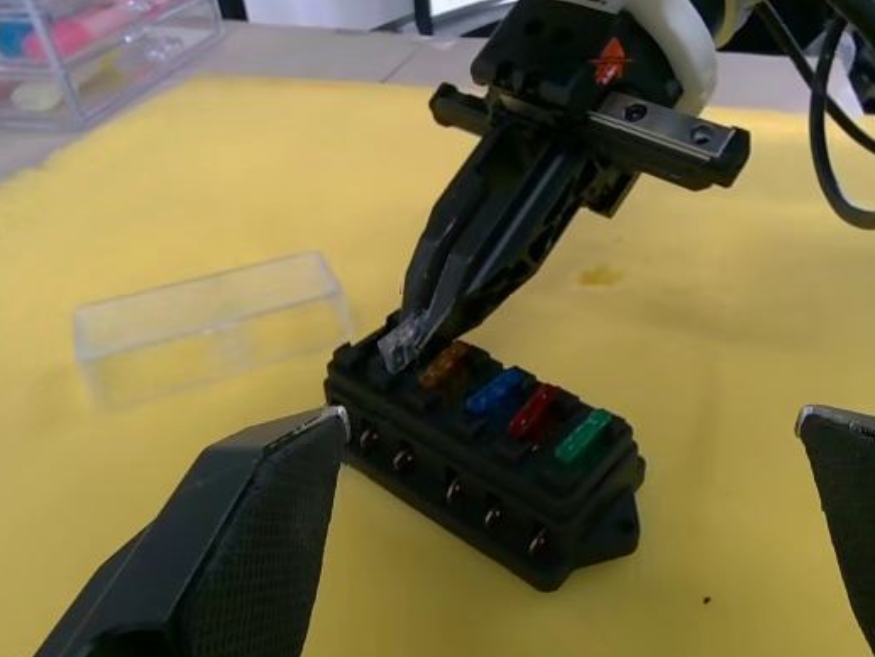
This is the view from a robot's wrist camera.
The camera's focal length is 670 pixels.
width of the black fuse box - 48 mm
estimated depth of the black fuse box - 167 mm
